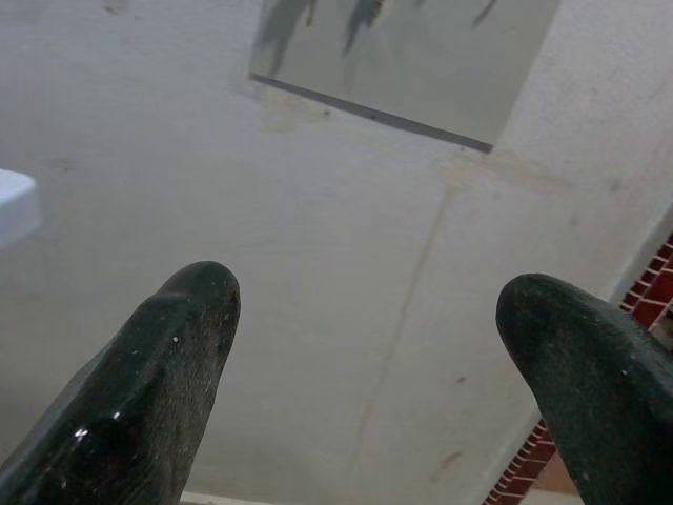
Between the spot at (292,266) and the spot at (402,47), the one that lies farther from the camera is the spot at (292,266).
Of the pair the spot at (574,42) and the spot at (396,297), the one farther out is the spot at (396,297).
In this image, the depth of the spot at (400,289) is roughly 0.607 meters.
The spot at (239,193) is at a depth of 0.534 meters.
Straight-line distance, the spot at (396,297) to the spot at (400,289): 0.013 meters.
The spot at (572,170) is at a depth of 0.541 meters.
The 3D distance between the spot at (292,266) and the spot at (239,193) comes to 0.123 meters.
